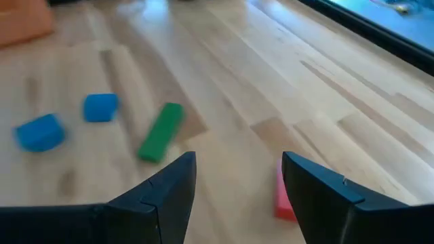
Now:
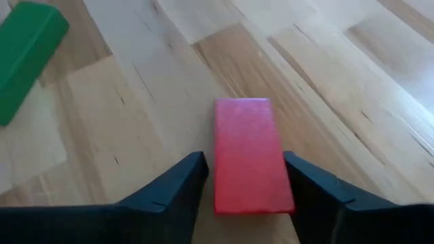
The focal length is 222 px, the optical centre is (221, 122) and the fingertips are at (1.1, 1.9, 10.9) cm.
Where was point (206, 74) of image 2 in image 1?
[260, 144]
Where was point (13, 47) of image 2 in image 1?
[166, 126]
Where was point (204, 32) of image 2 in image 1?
[257, 120]
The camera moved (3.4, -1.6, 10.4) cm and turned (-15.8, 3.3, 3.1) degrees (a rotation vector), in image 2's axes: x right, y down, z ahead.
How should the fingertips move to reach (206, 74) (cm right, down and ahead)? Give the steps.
In image 1: (260, 144)
Lens distortion: small
Without the rotation = (260, 144) rotated by (15.8, -3.3, -3.1) degrees = (247, 81)
Disparity in x = 247 − 206 = 41 px
Pixels from centre = 247 − 221 = 26 px
Depth = (focal length × move right − pixels from centre × move ahead) / disparity = (222 × 3.4 − 26 × 10.4) / 41 = (754.8 − 270.4) / 41 = 484.4 / 41 = 11.8 cm
Right of the camera = (x − centre x) × depth / focal length = (206 − 221) × 11.8 / 222 = -0.8 cm
Down from the camera = (y − centre y) × depth / focal length = (74 − 122) × 11.8 / 222 = -2.6 cm
Offset = (right, down, depth) − fingertips = (-0.8, -2.6, 11.8) − (1.1, 1.9, 10.9) = (-1.9, -4.5, 0.9) cm
Between the fingers? no
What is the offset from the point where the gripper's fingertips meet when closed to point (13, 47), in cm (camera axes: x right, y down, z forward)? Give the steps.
In image 1: (166, 126)
Lens distortion: small
Without the rotation = (166, 126) rotated by (15.8, -3.3, -3.1) degrees = (149, 67)
Disparity in x = 149 − 13 = 136 px
Pixels from centre = 149 − 221 = -72 px
Depth = (focal length × move right − pixels from centre × move ahead) / disparity = (222 × 3.4 − (-72) × 10.4) / 136 = (754.8 − (-748.8)) / 136 = 1503.6 / 136 = 11.1 cm
Right of the camera = (x − centre x) × depth / focal length = (13 − 221) × 11.1 / 222 = -10.4 cm
Down from the camera = (y − centre y) × depth / focal length = (47 − 122) × 11.1 / 222 = -3.8 cm
Offset = (right, down, depth) − fingertips = (-10.4, -3.8, 11.1) − (1.1, 1.9, 10.9) = (-11.5, -5.7, 0.2) cm
Between the fingers? no
